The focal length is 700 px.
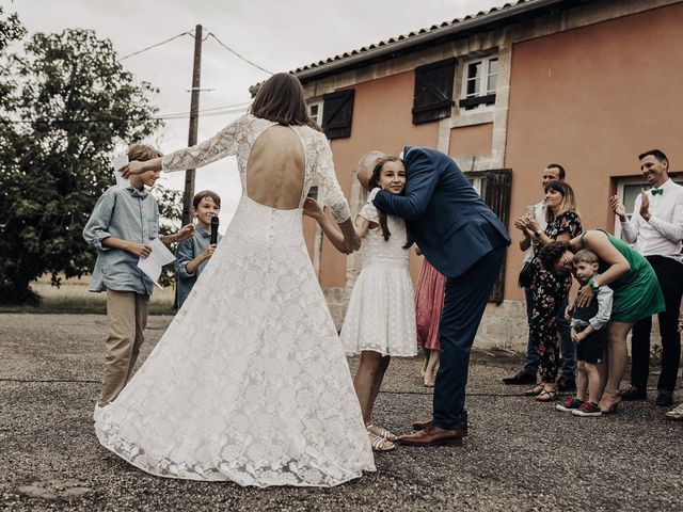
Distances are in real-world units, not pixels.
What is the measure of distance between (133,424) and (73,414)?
152cm

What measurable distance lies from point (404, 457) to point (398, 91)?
11.0 m

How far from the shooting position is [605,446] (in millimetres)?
4430

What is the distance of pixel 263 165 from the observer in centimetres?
358

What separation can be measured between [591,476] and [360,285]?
5.44 feet

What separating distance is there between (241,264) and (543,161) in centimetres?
840

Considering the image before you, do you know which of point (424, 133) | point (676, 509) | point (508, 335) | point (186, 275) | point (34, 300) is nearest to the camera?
point (676, 509)

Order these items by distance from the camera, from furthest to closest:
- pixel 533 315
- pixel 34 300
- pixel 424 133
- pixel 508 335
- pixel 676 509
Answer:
pixel 34 300 > pixel 424 133 > pixel 508 335 > pixel 533 315 > pixel 676 509

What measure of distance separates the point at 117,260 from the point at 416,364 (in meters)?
5.01

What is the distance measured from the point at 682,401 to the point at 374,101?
31.9 ft

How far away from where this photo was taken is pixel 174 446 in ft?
10.6

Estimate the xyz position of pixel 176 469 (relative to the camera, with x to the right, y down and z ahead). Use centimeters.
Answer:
(-75, 97, 317)

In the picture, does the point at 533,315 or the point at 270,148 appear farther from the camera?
the point at 533,315

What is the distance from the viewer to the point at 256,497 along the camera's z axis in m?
2.99

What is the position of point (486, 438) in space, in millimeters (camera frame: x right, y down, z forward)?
(928, 1175, 4484)

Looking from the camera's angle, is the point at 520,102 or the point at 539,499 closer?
the point at 539,499

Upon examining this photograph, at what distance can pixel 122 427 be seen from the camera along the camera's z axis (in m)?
3.41

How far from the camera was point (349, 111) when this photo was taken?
15.0m

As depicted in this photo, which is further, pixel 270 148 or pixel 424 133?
pixel 424 133

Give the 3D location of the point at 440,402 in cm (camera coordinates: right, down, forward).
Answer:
(58, 87, 413)

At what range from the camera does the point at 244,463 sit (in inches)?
126

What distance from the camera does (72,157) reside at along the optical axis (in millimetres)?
20359

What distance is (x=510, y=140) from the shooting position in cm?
1151
